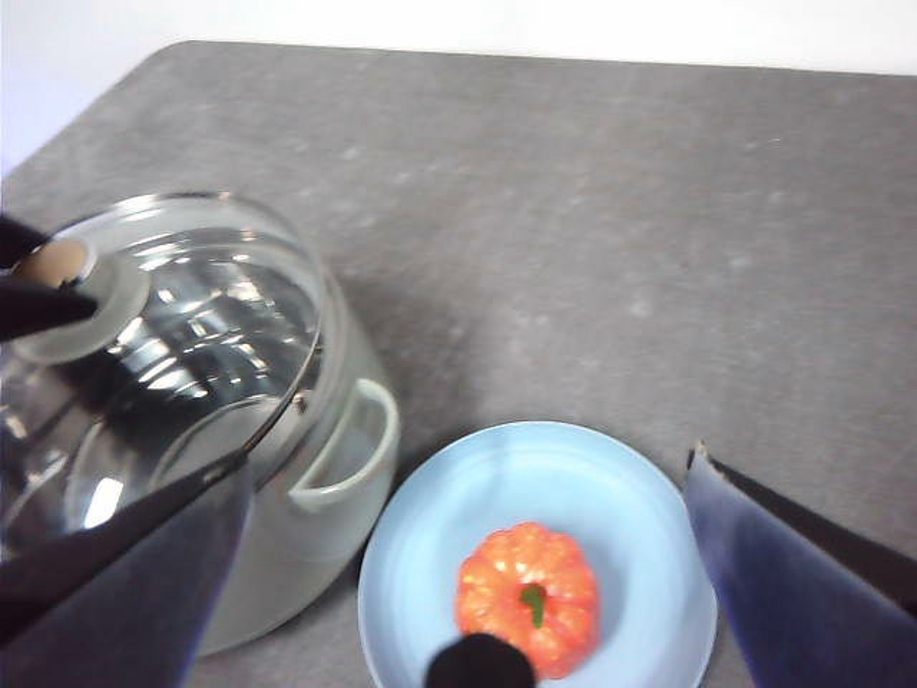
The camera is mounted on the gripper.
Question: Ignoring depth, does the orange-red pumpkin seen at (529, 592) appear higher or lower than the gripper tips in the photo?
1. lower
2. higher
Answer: 1

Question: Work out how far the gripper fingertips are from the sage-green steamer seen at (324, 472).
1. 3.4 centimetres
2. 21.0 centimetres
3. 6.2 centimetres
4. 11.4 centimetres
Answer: 2

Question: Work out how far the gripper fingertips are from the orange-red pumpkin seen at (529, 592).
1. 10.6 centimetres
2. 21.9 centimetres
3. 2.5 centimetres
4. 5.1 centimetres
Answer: 2

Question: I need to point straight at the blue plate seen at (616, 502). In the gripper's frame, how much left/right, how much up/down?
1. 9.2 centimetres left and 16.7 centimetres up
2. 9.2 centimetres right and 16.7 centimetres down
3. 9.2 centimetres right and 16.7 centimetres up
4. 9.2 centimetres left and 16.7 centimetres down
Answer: 2

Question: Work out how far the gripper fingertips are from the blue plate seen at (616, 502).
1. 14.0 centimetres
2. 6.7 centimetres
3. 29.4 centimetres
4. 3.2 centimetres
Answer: 3

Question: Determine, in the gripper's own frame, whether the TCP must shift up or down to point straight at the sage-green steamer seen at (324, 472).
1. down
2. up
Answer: 1

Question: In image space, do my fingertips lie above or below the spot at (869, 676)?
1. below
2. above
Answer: 2

